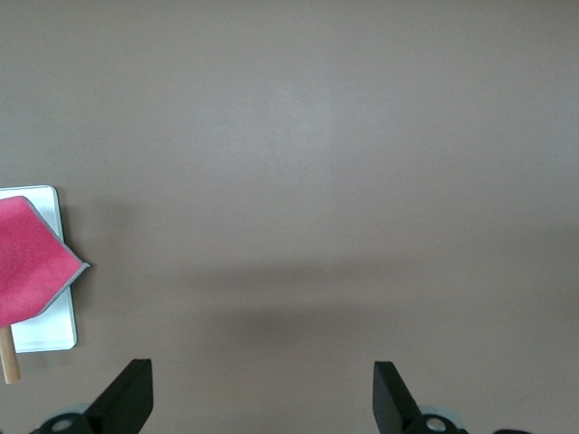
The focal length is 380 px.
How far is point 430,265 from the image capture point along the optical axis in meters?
0.54

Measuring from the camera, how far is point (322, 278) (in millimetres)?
540

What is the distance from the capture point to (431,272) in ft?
1.77

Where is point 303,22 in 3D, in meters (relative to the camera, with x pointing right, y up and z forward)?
(0.019, 0.262, 0.507)

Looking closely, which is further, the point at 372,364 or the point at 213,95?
the point at 372,364

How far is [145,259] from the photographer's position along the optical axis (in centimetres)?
53.8

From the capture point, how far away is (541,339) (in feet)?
1.80

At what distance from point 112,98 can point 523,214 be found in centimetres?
60.1

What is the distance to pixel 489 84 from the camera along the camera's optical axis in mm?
515

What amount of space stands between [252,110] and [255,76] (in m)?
0.04

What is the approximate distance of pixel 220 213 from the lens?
1.742 feet

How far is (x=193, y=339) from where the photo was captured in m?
0.55

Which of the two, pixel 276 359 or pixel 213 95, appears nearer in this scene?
pixel 213 95

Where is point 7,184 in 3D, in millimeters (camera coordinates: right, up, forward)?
(-401, 46, 527)

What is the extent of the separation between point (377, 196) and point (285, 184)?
13.2 centimetres

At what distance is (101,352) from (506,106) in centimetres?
68.2

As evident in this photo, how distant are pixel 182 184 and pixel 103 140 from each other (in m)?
0.13

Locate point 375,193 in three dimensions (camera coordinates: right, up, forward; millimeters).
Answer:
(122, 33, 529)

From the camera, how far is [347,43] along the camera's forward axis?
1.672 ft

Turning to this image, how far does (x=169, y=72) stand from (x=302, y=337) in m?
0.42
